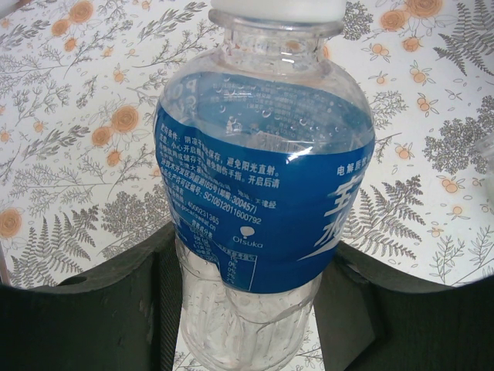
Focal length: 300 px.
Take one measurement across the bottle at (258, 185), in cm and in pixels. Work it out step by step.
Real size ≈ 5.6 cm
Edges: (164, 185), (359, 185)
Size in pixels = 359 - 164 = 195 px
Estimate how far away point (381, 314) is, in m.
0.058
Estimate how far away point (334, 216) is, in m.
0.085
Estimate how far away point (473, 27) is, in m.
0.352
